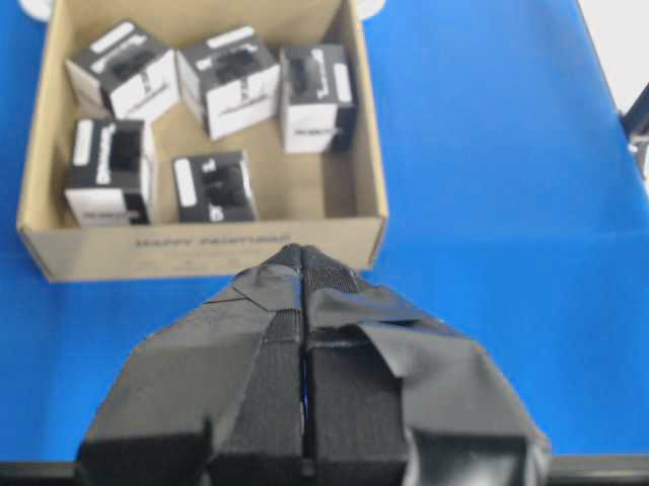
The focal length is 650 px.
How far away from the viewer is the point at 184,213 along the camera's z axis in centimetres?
42.2

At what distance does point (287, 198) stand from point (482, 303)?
159mm

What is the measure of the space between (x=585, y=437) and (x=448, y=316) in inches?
4.49

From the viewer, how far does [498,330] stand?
0.440 m

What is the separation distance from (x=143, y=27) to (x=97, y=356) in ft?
0.851

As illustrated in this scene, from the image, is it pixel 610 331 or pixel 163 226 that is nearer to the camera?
pixel 163 226

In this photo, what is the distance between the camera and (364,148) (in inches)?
17.60

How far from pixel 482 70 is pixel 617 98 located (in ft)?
0.389

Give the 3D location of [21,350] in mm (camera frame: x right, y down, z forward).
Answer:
(-185, 71, 409)

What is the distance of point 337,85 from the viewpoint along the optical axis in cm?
46.4

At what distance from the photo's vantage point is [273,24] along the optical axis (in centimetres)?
51.7

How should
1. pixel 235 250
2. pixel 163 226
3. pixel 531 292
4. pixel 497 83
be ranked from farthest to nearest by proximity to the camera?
pixel 497 83 → pixel 531 292 → pixel 235 250 → pixel 163 226

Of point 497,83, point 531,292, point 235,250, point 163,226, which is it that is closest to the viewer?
point 163,226

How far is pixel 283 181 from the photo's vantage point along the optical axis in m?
0.487

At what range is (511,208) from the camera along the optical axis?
0.491 metres

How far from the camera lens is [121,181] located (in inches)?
16.25

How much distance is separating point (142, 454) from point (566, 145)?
1.680 ft

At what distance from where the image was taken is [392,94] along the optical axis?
541mm

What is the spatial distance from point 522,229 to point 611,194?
8.5cm

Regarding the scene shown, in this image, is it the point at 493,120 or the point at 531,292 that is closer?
the point at 531,292

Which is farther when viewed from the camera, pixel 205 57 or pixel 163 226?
pixel 205 57

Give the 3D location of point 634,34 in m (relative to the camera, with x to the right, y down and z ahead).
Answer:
(0.301, -0.192, 0.600)

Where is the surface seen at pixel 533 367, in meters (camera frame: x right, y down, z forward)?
(0.147, 0.085, 0.429)
